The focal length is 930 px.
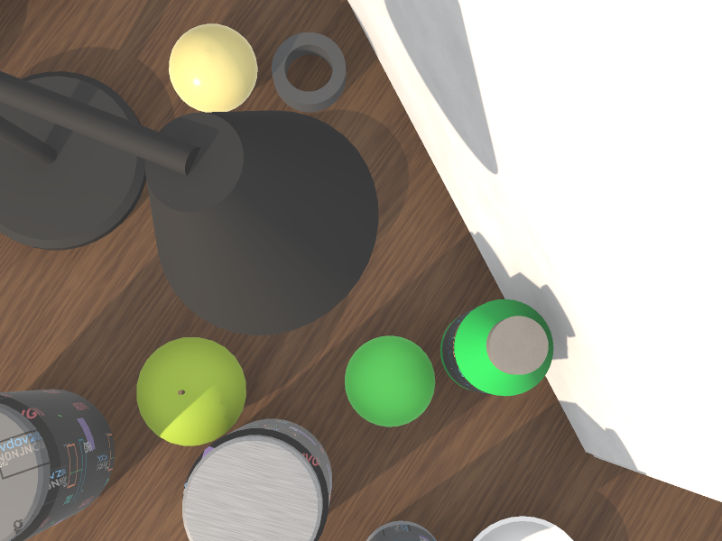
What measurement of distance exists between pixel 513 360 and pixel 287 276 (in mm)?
140

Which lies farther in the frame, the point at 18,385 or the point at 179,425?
the point at 18,385

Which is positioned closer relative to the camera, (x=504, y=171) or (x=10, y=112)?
(x=504, y=171)

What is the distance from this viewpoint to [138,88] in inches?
24.77

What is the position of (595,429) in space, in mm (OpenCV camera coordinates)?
(138, 94, 548)

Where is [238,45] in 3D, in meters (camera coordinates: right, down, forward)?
(-0.077, -0.142, 0.584)

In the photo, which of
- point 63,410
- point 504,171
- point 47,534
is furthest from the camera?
point 47,534

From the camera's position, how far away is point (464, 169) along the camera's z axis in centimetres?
54.5

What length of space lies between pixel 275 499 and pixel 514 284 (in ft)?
0.644

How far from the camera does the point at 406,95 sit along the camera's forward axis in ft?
1.975

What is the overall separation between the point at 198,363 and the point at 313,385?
0.292ft

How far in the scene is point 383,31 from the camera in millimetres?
576

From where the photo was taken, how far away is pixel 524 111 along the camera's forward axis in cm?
38.5

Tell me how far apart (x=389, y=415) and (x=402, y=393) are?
0.055 feet

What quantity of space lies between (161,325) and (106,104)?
0.493ft

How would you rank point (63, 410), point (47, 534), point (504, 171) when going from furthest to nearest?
point (47, 534) → point (63, 410) → point (504, 171)

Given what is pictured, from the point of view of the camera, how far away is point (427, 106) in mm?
559

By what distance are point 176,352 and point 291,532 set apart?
0.459 feet

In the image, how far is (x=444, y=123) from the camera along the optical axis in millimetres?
538

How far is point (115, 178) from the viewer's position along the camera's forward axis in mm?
604

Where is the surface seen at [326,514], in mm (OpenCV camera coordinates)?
(-19, 130, 496)

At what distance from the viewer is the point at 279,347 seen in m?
0.612
